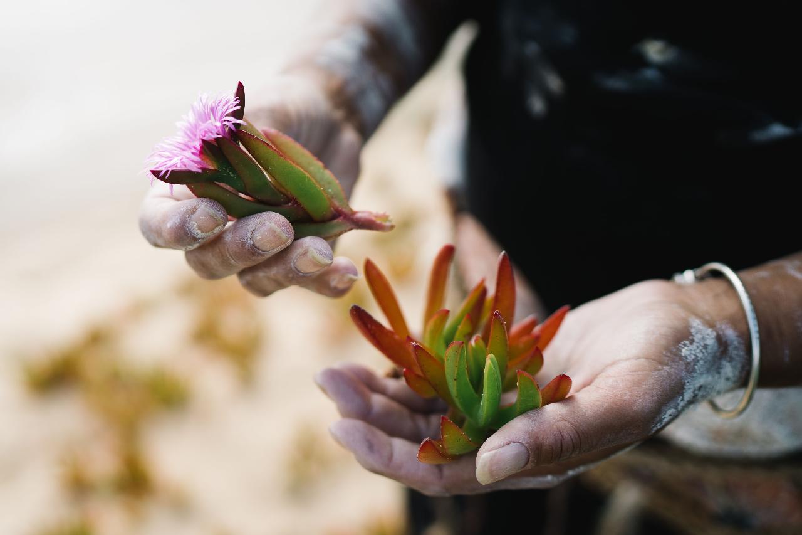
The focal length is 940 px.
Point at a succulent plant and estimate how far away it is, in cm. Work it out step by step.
Position in the image: (257, 171)
Opposite edges: (170, 137), (389, 229)
Size in pixels = √((389 - 170)² + (229 - 137)²) = 238 px
Real size ≈ 9.3 cm
Distance = focal length · real size / size in pixels = 940 · 9.3 / 238 = 36.7 cm
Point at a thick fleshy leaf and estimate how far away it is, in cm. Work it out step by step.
Position in the image: (243, 203)
Opposite edges: (187, 185), (307, 217)
Size in pixels = √((307 - 187)² + (217 - 185)²) = 124 px
Real size ≈ 4.9 cm
Distance = focal length · real size / size in pixels = 940 · 4.9 / 124 = 37.1 cm
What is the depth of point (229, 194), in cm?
36.8
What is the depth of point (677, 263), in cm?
48.7
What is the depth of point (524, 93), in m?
0.528
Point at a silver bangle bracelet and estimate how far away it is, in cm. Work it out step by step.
Position in the image: (750, 323)
Opposite edges: (715, 262), (746, 408)
Size in pixels = √((746 - 715)² + (408 - 262)²) = 149 px
Real size ≈ 6.4 cm
Distance = focal length · real size / size in pixels = 940 · 6.4 / 149 = 40.4 cm
